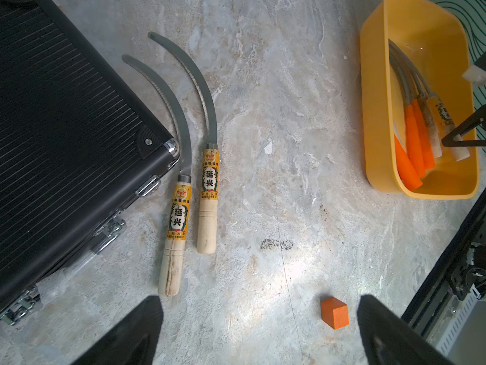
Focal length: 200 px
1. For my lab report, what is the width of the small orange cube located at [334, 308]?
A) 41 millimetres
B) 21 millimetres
A
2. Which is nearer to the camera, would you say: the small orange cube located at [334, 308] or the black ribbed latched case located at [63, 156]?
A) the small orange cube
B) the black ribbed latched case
B
